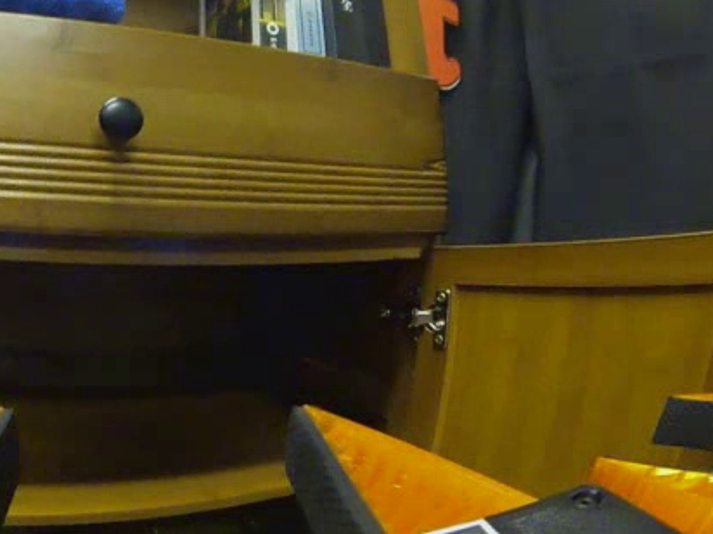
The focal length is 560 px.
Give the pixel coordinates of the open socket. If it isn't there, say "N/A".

N/A

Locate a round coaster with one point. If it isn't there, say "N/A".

N/A

